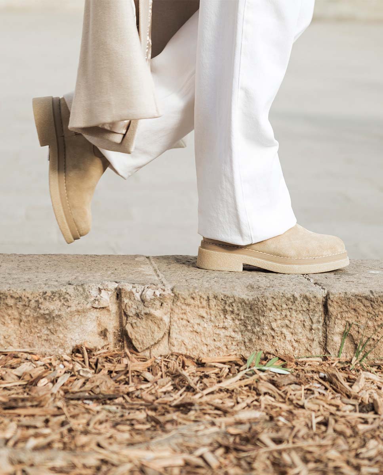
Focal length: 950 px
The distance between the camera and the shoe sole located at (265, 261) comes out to 1.72 m.
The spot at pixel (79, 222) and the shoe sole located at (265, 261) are 0.35 m apart.
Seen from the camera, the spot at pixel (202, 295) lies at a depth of 1.59 m.
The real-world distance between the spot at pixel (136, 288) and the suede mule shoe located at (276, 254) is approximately 0.28 m.
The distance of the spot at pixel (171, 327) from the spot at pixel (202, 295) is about 0.08 m.
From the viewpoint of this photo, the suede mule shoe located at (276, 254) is 1.71 m away.
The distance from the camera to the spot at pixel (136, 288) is 1.59 m.
